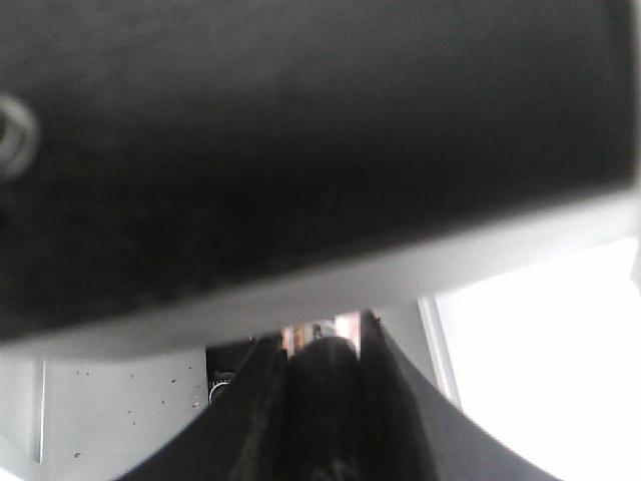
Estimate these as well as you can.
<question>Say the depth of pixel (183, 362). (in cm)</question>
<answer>81.7</answer>
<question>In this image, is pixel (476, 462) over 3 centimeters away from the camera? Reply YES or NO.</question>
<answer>YES</answer>
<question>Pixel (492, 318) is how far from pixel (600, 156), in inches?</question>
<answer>9.5</answer>
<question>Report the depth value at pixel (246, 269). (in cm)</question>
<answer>14.3</answer>
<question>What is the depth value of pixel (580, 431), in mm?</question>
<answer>301</answer>
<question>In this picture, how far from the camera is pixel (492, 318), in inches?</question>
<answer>14.1</answer>
